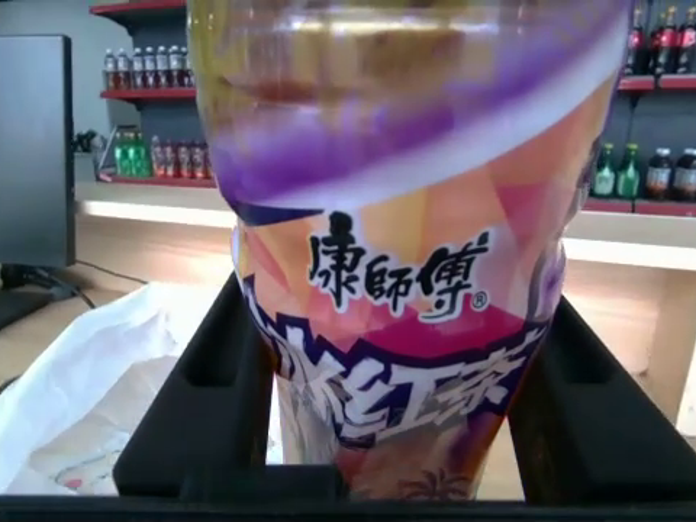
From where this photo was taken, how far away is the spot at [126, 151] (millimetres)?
Close to 2014 millimetres.
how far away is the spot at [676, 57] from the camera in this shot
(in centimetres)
Estimated at 158.3 centimetres.
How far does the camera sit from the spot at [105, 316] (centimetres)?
Its depth is about 44.6 centimetres.
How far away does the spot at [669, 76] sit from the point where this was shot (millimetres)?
The depth is 1592 millimetres.
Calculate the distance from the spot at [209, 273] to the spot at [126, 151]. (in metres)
The distance is about 1.578 metres.
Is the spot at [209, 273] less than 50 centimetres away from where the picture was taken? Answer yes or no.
No
